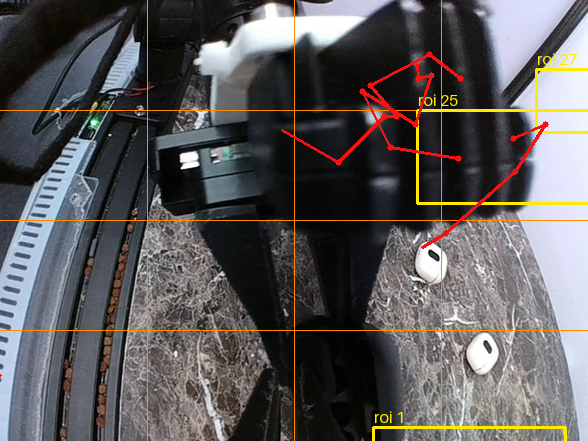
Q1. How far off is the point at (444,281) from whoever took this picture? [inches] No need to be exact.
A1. 15 inches

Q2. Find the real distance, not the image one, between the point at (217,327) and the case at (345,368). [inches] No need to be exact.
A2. 6 inches

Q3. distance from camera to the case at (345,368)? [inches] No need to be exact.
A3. 4 inches

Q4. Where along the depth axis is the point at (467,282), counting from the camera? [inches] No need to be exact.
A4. 15 inches

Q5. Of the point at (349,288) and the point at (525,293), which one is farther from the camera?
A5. The point at (525,293)

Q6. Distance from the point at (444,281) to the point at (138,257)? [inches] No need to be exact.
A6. 14 inches

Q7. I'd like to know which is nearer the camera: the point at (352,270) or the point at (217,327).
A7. The point at (352,270)

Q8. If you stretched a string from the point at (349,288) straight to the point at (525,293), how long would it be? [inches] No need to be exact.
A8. 21 inches

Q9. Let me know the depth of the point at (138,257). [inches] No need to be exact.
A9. 10 inches

